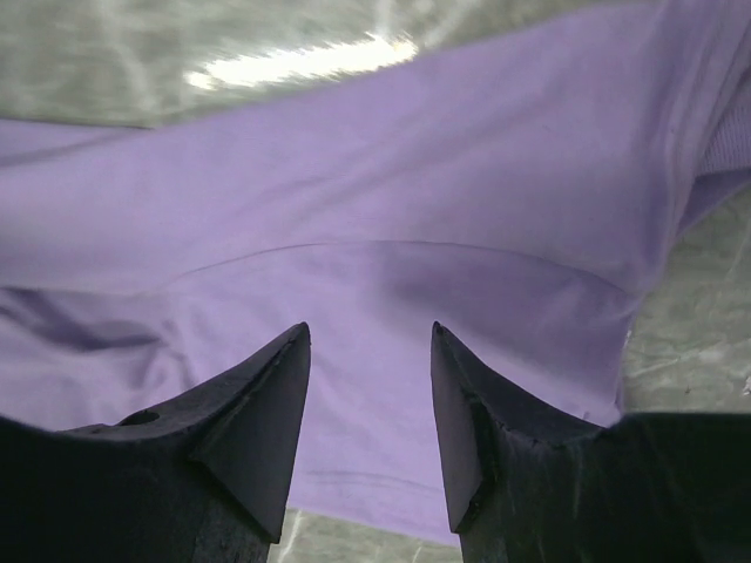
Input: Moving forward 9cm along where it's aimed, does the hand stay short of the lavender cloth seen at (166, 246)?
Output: No
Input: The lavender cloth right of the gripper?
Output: No
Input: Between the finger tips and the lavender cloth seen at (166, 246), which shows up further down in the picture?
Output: The finger tips
